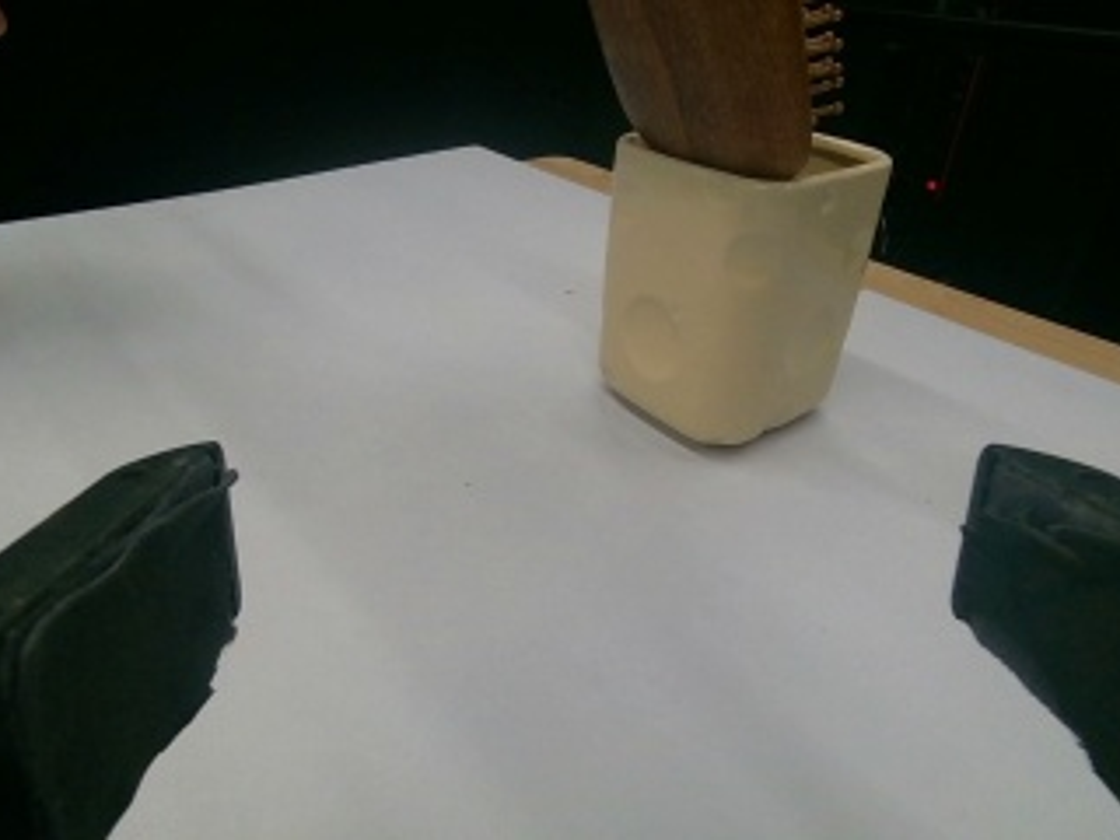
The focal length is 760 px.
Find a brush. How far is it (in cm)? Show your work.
Pixel: (722, 78)
Opposite edges: (617, 91), (810, 91)
Span in pixels = 810 - 617 = 193 px
Real span ≈ 6.4 cm
Distance from the camera = focal length × real span / span in pixels = 760 × 6.4 / 193 = 25.2 cm
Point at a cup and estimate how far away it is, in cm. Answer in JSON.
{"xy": [733, 288], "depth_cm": 26.4}
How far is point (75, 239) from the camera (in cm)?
47.8
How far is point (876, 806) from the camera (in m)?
0.185
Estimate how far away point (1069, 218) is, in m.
1.470
